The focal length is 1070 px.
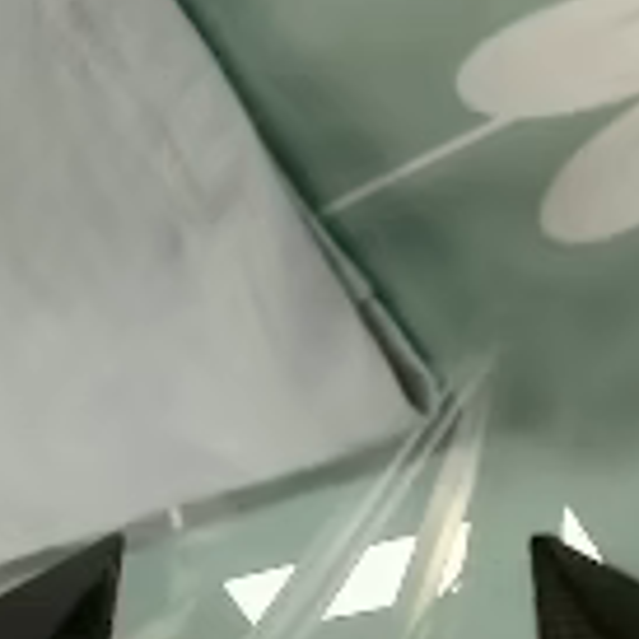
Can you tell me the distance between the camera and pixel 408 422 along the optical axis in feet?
0.626

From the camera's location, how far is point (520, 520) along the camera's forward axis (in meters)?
0.194

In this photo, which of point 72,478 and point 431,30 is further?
point 72,478

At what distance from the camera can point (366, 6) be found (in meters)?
0.154

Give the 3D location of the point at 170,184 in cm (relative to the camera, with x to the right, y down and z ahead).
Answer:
(-2.6, -2.3, 18.4)

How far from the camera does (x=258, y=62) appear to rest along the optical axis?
167mm

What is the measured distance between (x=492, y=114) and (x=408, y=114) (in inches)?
0.51

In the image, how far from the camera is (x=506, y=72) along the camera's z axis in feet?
0.493

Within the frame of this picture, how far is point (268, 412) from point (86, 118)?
0.062 m

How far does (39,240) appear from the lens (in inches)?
8.10

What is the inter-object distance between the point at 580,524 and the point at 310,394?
0.054 m

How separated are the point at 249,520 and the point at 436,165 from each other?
9.6 centimetres

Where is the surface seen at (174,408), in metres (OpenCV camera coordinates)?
(-0.029, 0.018, 0.212)

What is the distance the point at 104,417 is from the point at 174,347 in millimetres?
31

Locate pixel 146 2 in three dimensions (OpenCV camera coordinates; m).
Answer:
(-0.027, -0.050, 0.169)

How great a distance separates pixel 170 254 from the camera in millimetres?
192

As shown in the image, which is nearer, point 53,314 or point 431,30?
point 431,30

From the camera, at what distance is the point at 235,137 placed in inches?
6.89

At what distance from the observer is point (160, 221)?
0.190 meters

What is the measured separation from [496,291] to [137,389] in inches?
3.17

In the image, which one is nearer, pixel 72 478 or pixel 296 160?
pixel 296 160
